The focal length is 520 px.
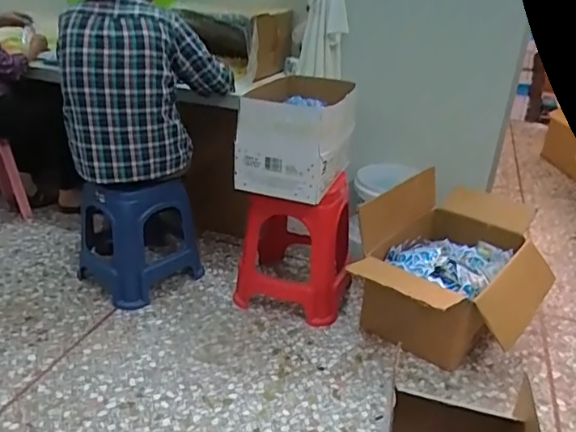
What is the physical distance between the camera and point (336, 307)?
1.81m

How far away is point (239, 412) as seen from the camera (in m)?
1.41

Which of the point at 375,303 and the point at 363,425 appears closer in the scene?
the point at 363,425

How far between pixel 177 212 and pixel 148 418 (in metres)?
0.77

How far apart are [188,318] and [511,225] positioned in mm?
1316

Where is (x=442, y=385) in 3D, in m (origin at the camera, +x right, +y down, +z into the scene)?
(0.466, 0.510, 1.567)

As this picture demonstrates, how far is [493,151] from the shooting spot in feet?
7.33

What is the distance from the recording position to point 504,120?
2185 millimetres

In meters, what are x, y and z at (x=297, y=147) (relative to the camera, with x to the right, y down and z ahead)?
(0.027, -0.196, 1.492)

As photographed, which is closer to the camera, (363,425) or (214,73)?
(363,425)

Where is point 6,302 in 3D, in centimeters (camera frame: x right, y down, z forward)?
(-96.4, 29.5, 178.1)

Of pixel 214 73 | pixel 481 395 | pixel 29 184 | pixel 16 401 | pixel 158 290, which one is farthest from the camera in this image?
pixel 29 184

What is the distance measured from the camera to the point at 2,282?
1898mm

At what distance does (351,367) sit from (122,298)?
0.82 m

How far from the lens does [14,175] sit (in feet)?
7.65

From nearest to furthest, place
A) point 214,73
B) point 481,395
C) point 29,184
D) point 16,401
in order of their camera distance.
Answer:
point 16,401
point 481,395
point 214,73
point 29,184

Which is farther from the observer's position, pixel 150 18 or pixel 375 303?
pixel 375 303

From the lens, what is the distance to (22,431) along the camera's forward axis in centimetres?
132.2

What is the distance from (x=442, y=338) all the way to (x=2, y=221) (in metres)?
1.88

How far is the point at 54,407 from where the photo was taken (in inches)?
55.09

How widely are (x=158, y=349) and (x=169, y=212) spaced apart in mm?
517

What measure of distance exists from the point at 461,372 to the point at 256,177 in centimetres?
87.4

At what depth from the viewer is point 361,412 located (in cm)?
144.3
